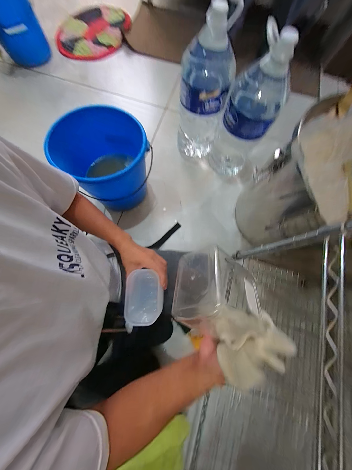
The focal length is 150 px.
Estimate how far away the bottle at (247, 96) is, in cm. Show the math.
Edges: (293, 26), (218, 174)
Real span: about 57.8 cm
Apparent span = sqrt((293 - 218)^2 + (174 - 26)^2) = 166 px
Distance = focal length * real span / apparent span = 150 * 57.8 / 166 = 52.2 cm
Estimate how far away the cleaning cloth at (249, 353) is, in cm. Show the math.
Edges: (243, 311), (243, 390)
Real span: about 10.7 cm
Apparent span = 390 - 311 = 79 px
Distance = focal length * real span / apparent span = 150 * 10.7 / 79 = 20.3 cm
